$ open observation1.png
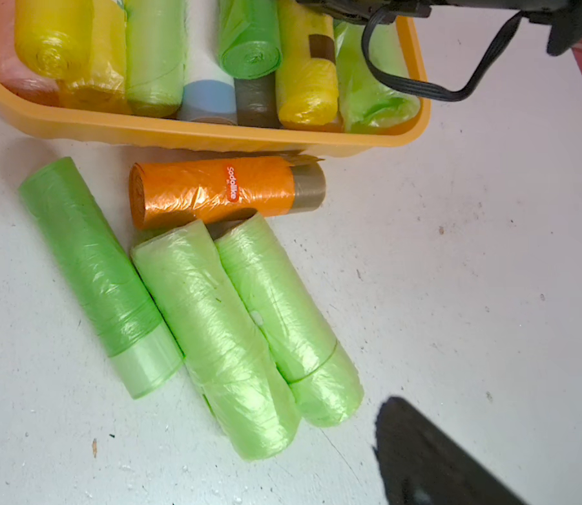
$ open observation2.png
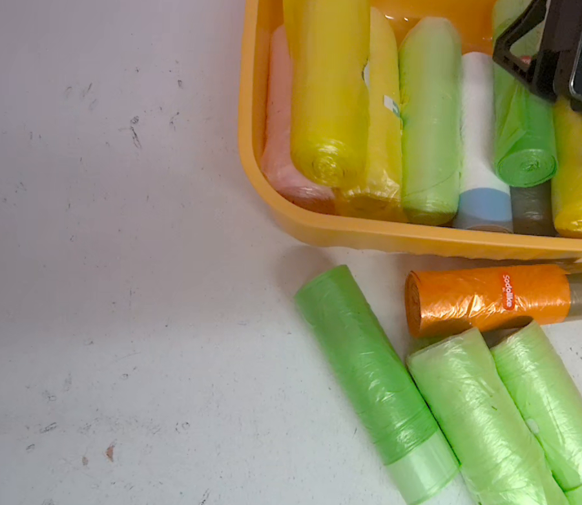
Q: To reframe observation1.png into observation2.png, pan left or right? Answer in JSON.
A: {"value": "left"}
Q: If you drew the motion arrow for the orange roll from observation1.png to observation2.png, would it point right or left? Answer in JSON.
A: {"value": "right"}
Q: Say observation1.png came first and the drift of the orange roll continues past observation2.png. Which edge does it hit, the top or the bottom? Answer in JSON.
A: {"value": "the bottom"}
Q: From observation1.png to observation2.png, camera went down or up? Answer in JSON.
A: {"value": "up"}
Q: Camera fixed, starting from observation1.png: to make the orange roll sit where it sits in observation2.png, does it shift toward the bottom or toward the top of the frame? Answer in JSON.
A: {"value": "toward the bottom"}
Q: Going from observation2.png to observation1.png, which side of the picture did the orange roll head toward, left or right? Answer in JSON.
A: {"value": "left"}
